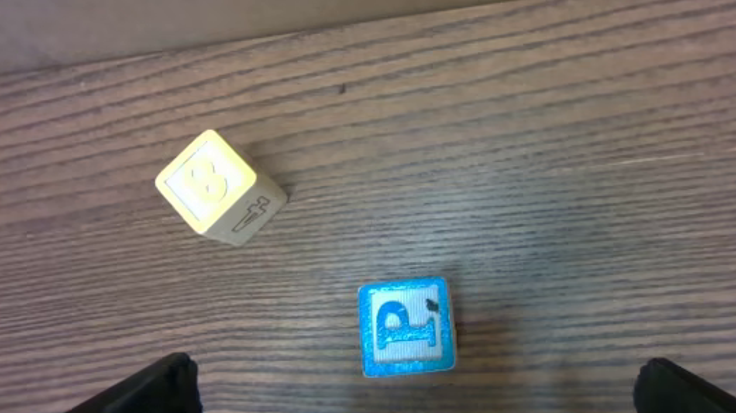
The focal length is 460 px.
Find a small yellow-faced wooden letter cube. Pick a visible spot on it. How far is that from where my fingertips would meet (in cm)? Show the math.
Where the fingertips would meet: pixel (427, 379), depth: about 9.5 cm
Small yellow-faced wooden letter cube: pixel (227, 199), depth: about 16.6 cm
Forward = object depth - fingertip depth = 16.6 - 9.5 = 7.1 cm
Right of the fingertips: about -7.3 cm
Down from the fingertips: about -3.9 cm
Distance = sqrt(forward^2 + right^2 + down^2) = sqrt(7.1^2 + (-7.3)^2 + (-3.9)^2) = 10.9 cm
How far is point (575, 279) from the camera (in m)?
0.179
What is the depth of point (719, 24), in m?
0.198
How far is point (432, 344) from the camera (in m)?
0.147
